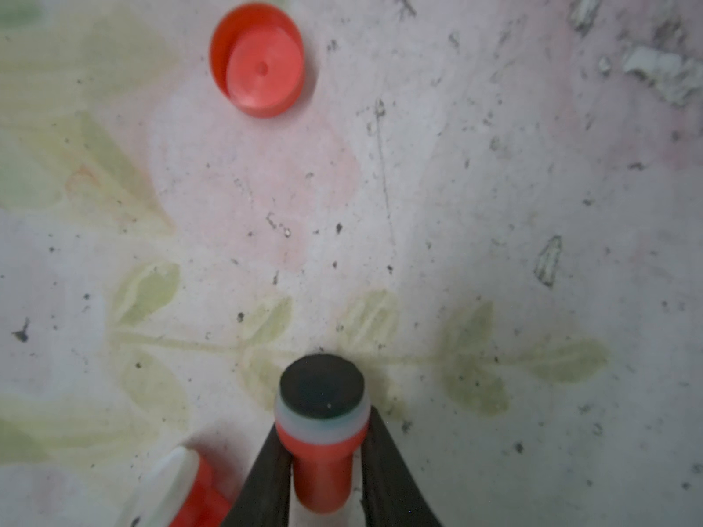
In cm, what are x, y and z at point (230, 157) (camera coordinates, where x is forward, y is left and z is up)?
(8.8, 3.8, 3.1)

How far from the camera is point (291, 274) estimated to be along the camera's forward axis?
3.64 inches

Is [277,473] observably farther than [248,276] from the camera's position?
No

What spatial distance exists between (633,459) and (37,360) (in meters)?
0.199

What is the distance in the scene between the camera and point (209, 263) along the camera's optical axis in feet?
0.296

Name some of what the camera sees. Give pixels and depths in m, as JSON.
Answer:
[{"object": "mat", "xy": [498, 205], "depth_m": 0.095}, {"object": "red stamp", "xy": [321, 474], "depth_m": 0.077}, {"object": "red cap", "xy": [259, 62], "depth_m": 0.084}]

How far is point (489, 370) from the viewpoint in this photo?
100 mm

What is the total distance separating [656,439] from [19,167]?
21.9 cm

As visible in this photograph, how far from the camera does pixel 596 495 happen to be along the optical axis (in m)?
0.107

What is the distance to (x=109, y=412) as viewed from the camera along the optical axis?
93 mm

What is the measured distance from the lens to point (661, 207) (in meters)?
0.098

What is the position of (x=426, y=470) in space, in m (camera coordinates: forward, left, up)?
(0.102, -0.024, -0.064)

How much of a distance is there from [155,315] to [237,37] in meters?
0.084

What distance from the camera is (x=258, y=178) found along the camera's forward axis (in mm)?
89

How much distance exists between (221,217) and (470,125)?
0.081 m

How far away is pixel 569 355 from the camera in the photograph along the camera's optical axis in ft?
0.332

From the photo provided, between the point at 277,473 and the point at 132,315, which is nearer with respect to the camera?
the point at 277,473
